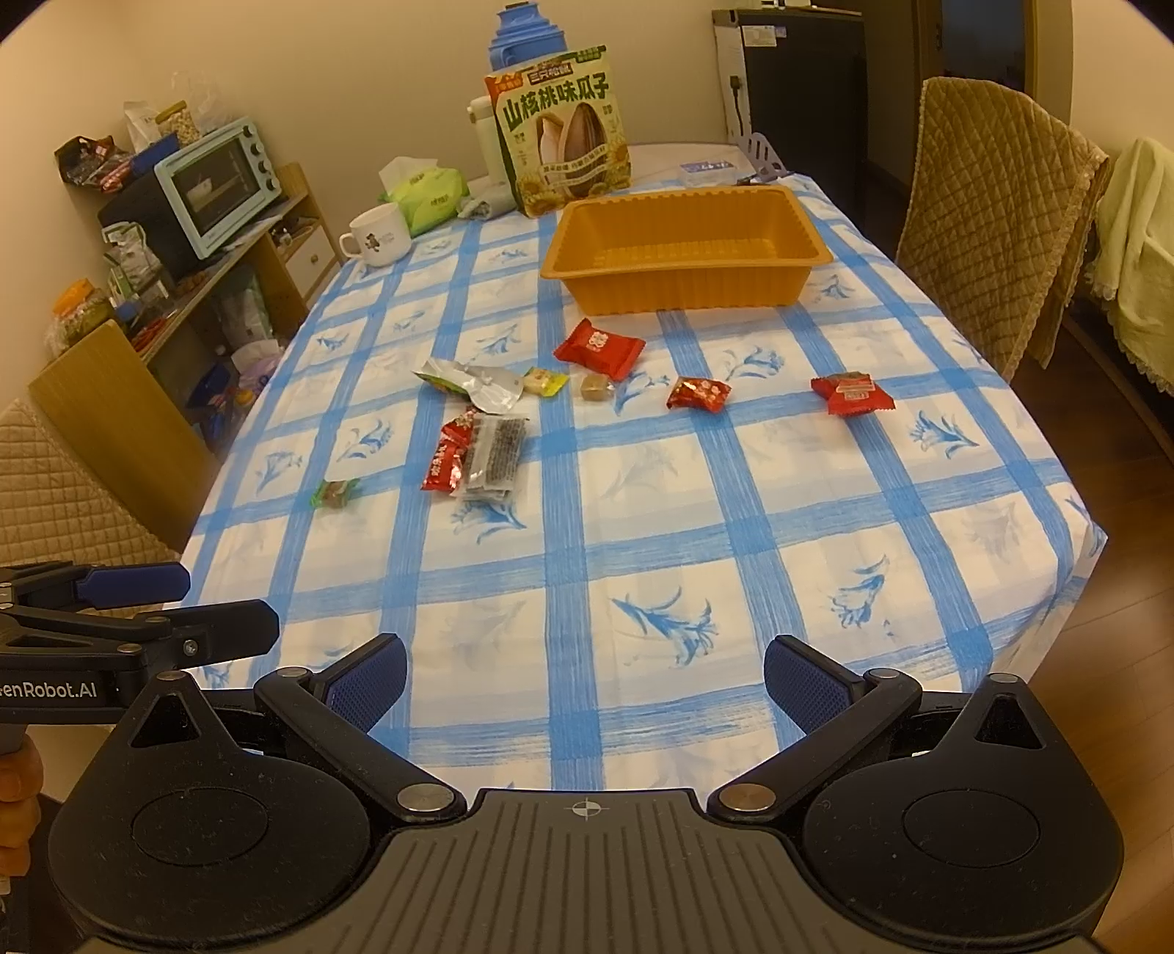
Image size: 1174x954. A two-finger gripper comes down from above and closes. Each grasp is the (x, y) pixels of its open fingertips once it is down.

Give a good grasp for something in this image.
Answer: [[801, 412], [906, 419]]

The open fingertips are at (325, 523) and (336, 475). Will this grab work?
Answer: Yes

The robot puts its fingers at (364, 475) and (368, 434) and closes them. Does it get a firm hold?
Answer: No

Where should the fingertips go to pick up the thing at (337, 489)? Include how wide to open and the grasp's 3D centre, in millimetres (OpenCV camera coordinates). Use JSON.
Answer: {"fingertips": [[326, 520], [345, 476]], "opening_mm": 48, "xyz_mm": [-218, -9, 441]}

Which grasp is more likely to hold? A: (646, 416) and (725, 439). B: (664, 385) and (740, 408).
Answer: B

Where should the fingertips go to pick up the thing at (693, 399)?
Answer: [[660, 392], [739, 409]]

